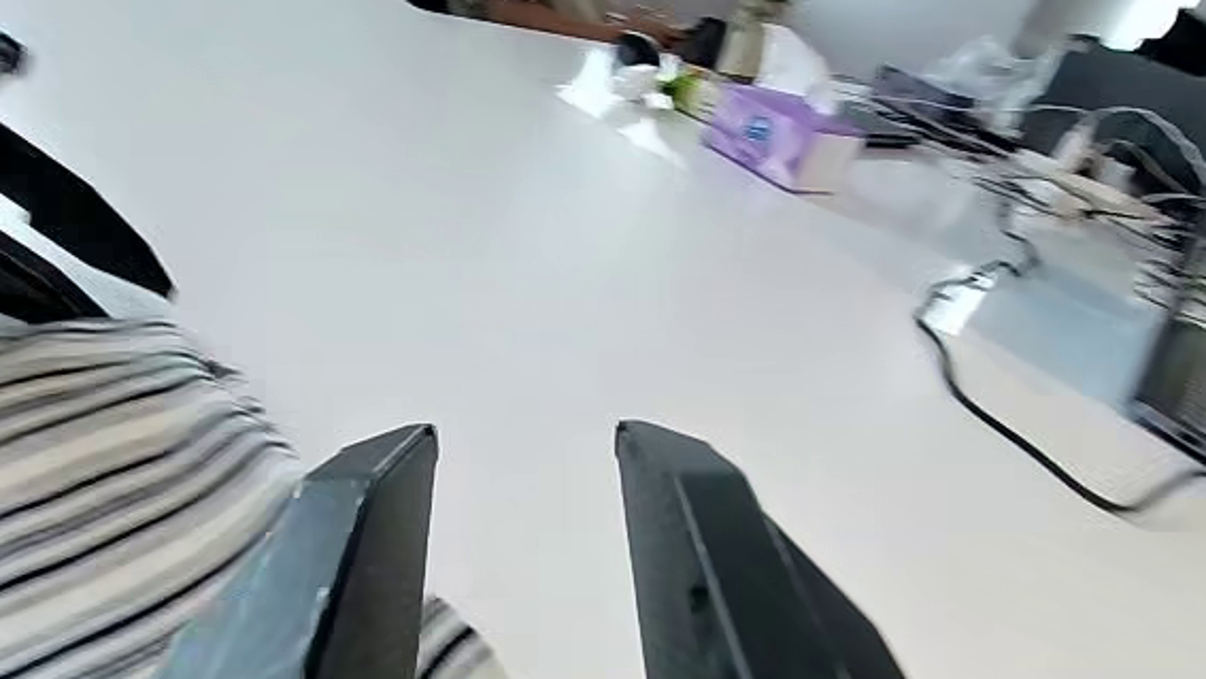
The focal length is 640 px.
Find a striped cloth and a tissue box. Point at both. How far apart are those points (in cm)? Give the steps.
Striped cloth: at (67, 479), depth ≈ 18.8 cm
Tissue box: at (766, 128), depth ≈ 65.0 cm
Difference across the image ≈ 47.1 cm
Depth difference = 65.0 − 18.8 = 46.2 cm
Straight-line distance = √(difference across the image² + depth difference²) = √(47.1² + 46.2²) = 66.0 cm
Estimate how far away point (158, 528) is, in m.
0.19
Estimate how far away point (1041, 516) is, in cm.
32.6
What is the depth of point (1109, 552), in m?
0.32
